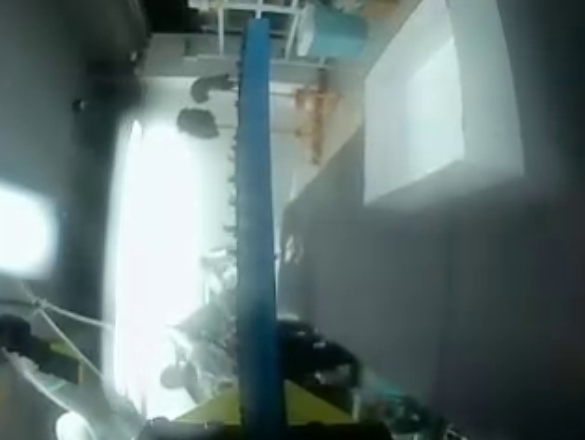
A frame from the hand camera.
(1) Figure out whether the spot at pixel [215, 19] or the spot at pixel [574, 250] is nearer the camera.
Solution: The spot at pixel [574, 250].
(2) Work out whether the spot at pixel [27, 68] or the spot at pixel [304, 198] is the more distant one.
Solution: The spot at pixel [27, 68].
(3) what is distance of the spot at pixel [410, 407] to the camera
Solution: Approx. 1.92 metres.
(4) Need depth of the spot at pixel [246, 2] from the camera.
Solution: Approx. 3.67 metres.
(5) How much distance separates the camera from the spot at pixel [217, 165]?
Solution: Approx. 4.60 metres.
